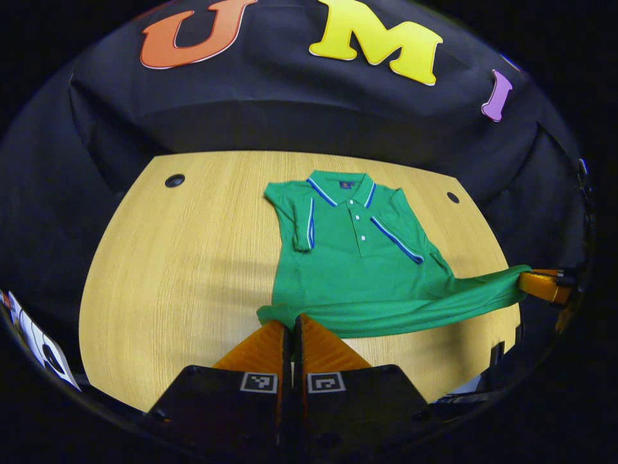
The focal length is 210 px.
- measured depth of point (313, 208) (m): 0.414
- depth to point (441, 292) (m): 0.314
- greater camera distance (point (389, 287), point (158, 313)): point (389, 287)
